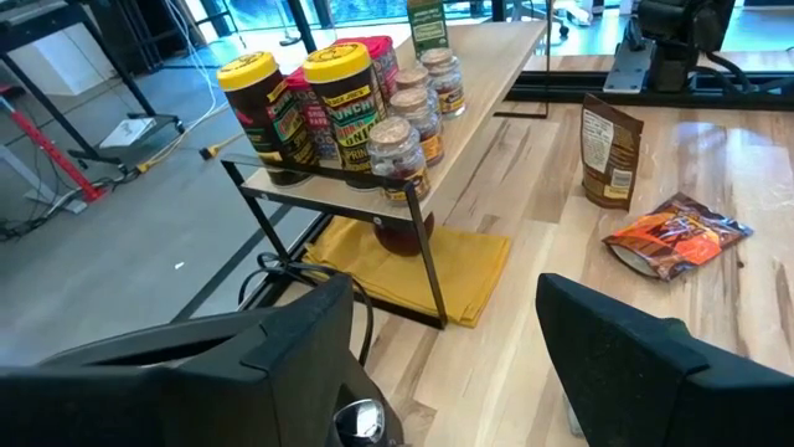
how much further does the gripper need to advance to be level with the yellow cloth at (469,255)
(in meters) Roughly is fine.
0.32 meters.
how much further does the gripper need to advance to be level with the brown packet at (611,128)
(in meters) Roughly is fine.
0.32 meters.
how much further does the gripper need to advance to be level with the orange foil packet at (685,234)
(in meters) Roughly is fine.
0.28 meters.
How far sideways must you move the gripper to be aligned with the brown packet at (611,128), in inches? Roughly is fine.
Right: 8 inches.
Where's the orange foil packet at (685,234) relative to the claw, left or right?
Right.
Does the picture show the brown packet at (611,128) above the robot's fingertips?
Yes.
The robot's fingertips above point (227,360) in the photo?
Yes.
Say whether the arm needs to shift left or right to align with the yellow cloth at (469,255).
Right.
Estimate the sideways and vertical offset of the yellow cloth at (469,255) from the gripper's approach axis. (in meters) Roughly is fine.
Right: 0.07 meters; down: 0.13 meters.
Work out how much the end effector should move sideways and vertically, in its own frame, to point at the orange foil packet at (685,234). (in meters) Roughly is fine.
Right: 0.27 meters; down: 0.09 meters.
